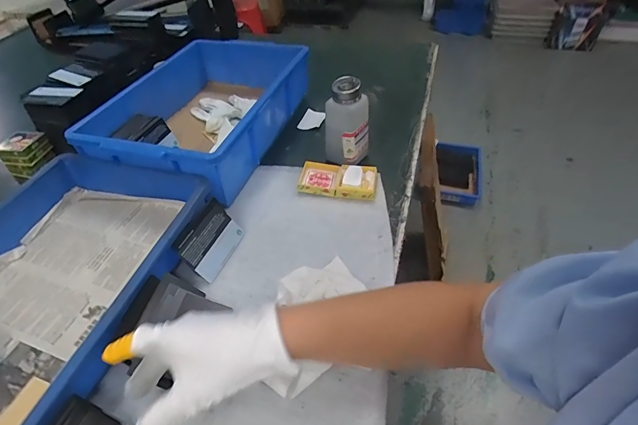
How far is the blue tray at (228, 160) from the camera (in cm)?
63.1
